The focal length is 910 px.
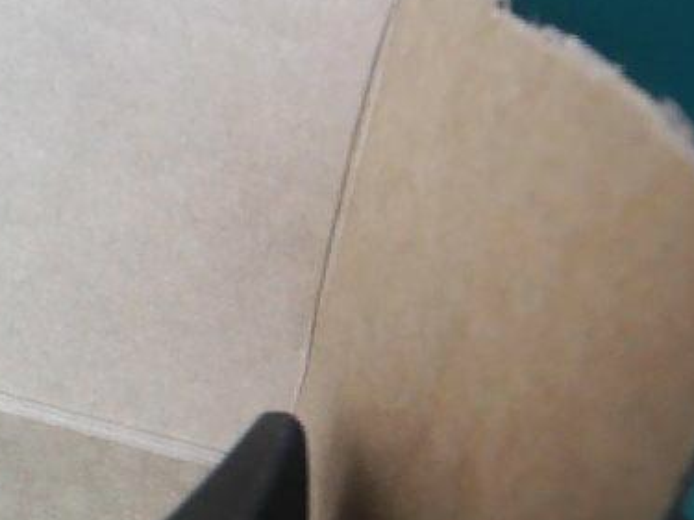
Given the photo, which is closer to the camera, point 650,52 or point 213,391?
point 650,52

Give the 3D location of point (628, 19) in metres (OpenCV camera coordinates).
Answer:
(0.038, -0.032, 0.120)

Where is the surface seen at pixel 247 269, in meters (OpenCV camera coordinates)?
(-0.017, 0.002, 0.158)

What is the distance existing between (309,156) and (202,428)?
0.224 ft

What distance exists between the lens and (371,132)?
0.129 meters

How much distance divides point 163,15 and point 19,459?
0.111 meters

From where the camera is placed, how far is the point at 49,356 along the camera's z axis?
181mm

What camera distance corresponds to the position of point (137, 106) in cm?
14.4

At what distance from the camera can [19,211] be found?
0.530 feet

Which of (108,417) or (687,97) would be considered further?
(108,417)

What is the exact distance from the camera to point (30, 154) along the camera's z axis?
154mm

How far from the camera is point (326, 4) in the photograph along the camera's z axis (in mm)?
128

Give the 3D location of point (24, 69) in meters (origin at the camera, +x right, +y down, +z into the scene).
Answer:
(-0.049, -0.029, 0.145)

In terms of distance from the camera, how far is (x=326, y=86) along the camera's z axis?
135 mm

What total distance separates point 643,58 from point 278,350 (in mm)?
82

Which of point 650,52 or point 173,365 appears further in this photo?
point 173,365

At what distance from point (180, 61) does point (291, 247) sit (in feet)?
0.115

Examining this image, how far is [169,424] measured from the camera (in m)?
0.185

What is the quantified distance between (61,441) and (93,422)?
0.010m

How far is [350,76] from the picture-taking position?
0.436 feet

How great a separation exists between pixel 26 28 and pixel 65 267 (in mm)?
44
